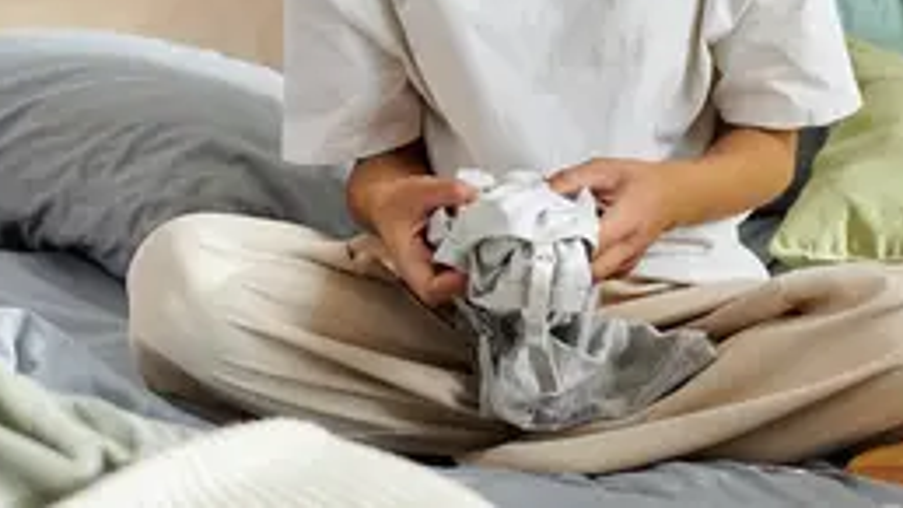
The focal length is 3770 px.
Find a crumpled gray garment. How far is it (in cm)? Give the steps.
Pixel: (551, 310)
Edge pixels: (460, 176), (628, 415)
Size in the image = √((628 − 460)² + (415 − 176)²) = 292 px
Real size ≈ 22.4 cm
Distance from the camera = focal length × real size / size in the image = 3770 × 22.4 / 292 = 289.2 cm
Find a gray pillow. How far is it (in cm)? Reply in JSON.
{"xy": [33, 145], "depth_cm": 358.7}
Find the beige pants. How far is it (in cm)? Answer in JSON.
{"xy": [428, 383], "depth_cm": 296.5}
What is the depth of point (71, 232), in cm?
348.2
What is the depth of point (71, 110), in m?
3.62
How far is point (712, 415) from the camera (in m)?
2.90
